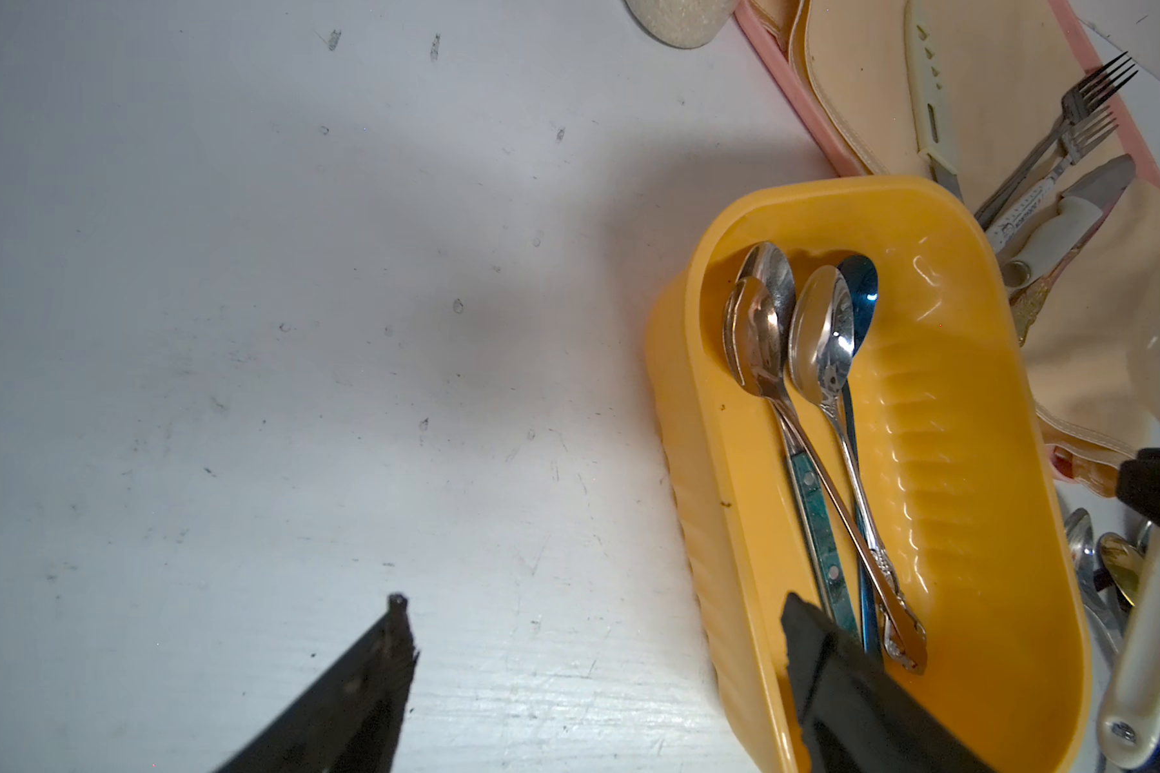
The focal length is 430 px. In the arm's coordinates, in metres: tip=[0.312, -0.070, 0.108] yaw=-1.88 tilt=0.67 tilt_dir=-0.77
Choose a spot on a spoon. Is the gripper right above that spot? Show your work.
Spoon: pixel (823, 328)
Going straight down, the gripper lands at: (521, 529)
Offset right in the picture ≈ 0.134 m
Offset up in the picture ≈ 0.083 m
Picture right, in the arm's axes = (cos(yaw), sin(yaw)) = (cos(-1.88), sin(-1.88)) = (-0.304, -0.953)
Picture up, in the arm's axes = (-sin(yaw), cos(yaw)) = (0.953, -0.304)
Move = offset right * picture right + offset up * picture up = 0.134 * (-0.304, -0.953) + 0.083 * (0.953, -0.304) = (0.038, -0.153) m
New position = tip + move = (0.312, -0.070) + (0.038, -0.153) = (0.350, -0.223) m
Distance to move = sqrt(0.038^2 + (-0.153)^2) = 0.158 m
Lined up (within 0.02 m)? 0.158 >= 0.02, so no
